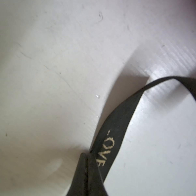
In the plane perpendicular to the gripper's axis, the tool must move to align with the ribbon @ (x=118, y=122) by 2.6 centimetres right and 3.1 centimetres up.
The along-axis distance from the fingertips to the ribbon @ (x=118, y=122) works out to 1.0 centimetres.
